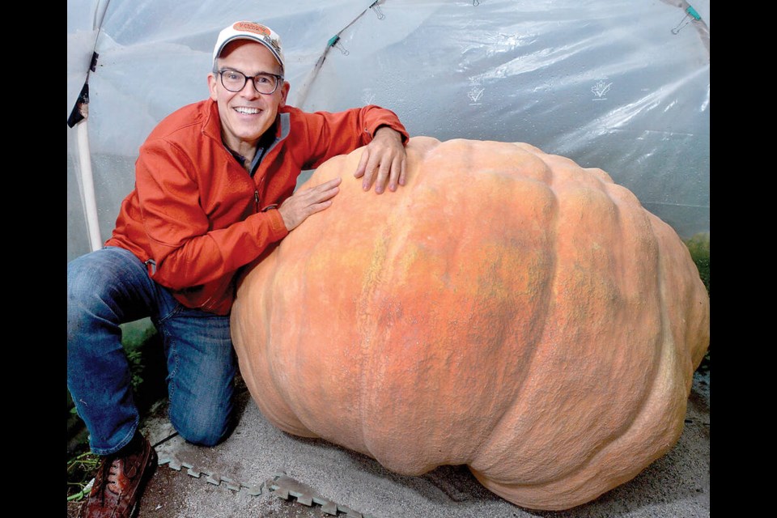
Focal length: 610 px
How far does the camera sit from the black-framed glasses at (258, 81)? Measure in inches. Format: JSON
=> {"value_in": 54.3}
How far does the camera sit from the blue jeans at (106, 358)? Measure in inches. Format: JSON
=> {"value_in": 55.7}
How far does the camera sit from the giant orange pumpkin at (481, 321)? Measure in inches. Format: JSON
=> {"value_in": 43.0}
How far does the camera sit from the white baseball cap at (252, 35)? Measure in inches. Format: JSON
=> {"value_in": 52.7}
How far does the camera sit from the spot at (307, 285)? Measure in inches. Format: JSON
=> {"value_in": 47.4}
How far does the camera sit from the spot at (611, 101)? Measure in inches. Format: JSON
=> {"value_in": 73.5}
